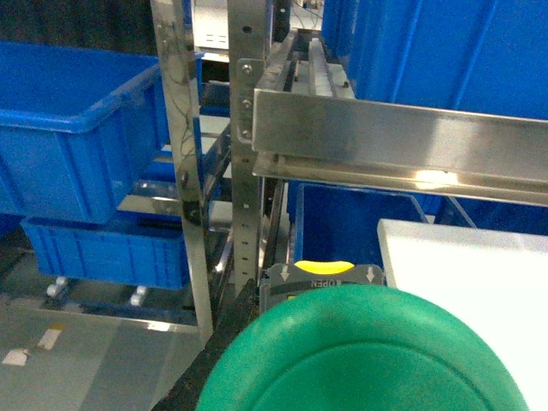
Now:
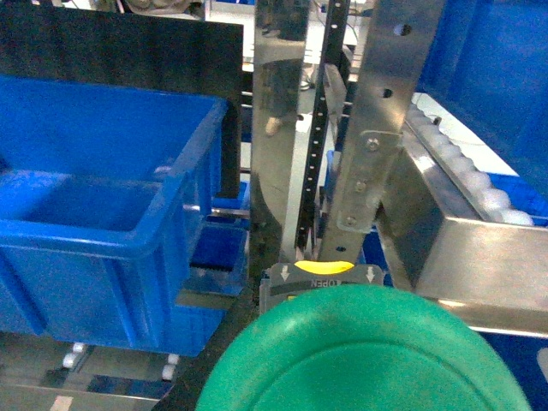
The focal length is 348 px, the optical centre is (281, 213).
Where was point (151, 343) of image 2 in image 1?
[100, 208]
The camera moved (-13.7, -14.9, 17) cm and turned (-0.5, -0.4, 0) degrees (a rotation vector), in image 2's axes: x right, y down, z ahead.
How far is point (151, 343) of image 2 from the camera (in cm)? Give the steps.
Match in image 1: (100, 208)
Lens distortion: small
Corrected for the turn = (100, 208) rotated by (0.5, 0.4, 0) degrees = (103, 205)
Shift in y = 205 - 343 = -138 px
Pixels from centre = 205 - 213 = -8 px
Depth = (focal length * move down - pixels from centre * move ahead) / shift = (348 * (-14.9) - (-8) * 17) / (-138) = (-5185.2 - (-136)) / (-138) = -5049.2 / (-138) = 36.6 cm
